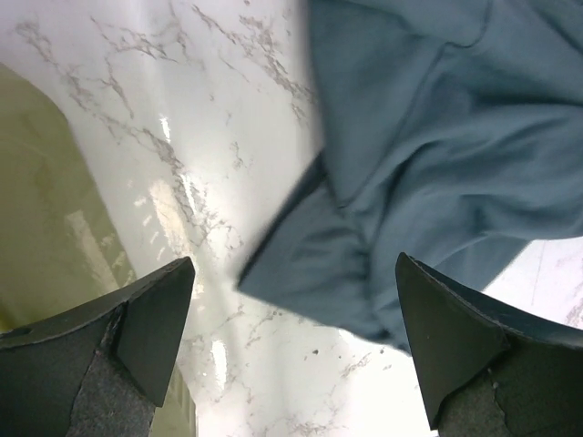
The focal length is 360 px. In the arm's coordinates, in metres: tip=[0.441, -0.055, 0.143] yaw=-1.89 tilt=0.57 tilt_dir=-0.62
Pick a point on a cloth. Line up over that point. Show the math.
Cloth: pixel (448, 166)
Going straight down, the gripper lands at: (262, 187)
Gap right in the image ≈ 0.139 m
Gap up in the image ≈ 0.015 m
Image right, in the arm's axes = (cos(yaw), sin(yaw)) = (cos(-1.89), sin(-1.89)) = (-0.314, -0.949)
Image up, in the arm's axes = (-sin(yaw), cos(yaw)) = (0.949, -0.314)
Move = gap right · image right + gap up · image up = 0.139 · (-0.314, -0.949) + 0.015 · (0.949, -0.314) = (-0.029, -0.137) m
Goal = tip + move = (0.441, -0.055) + (-0.029, -0.137) = (0.412, -0.192) m
Length of the move = √((-0.029)² + (-0.137)²) = 0.140 m
Lined up before moving (within 0.02 m)? 0.140 ≥ 0.02, so no
